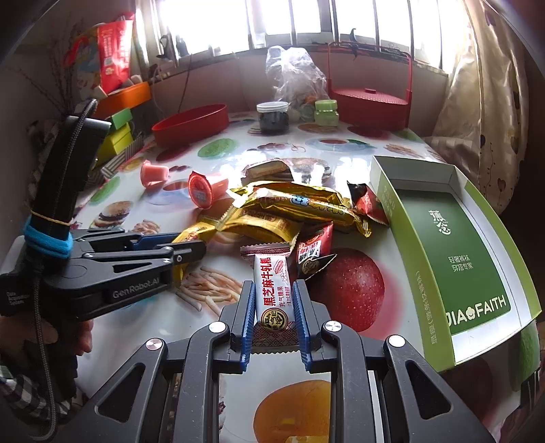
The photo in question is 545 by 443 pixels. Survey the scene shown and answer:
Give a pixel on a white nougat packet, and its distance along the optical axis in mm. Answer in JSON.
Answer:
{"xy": [273, 273], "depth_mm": 123}

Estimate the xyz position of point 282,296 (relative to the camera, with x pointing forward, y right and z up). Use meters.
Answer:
(0.111, 0.006, -0.036)

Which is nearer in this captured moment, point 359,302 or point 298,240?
point 359,302

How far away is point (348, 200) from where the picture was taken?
214 millimetres

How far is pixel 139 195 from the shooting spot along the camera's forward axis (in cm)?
30.1

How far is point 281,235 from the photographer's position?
0.181 meters

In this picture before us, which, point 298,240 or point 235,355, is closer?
point 235,355

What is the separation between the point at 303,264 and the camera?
0.503ft

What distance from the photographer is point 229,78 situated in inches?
21.78

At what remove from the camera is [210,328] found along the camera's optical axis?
3.02 inches

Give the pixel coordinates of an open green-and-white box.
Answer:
[456,252]

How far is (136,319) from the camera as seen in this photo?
0.491 feet

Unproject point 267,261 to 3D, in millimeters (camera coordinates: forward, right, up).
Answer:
(128, -2, -18)

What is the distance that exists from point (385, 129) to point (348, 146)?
176 mm

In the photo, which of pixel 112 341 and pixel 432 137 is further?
pixel 432 137

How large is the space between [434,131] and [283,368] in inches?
33.04

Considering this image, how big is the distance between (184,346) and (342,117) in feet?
1.782

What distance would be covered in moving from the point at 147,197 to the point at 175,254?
20.2cm

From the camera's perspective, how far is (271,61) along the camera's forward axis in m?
0.419
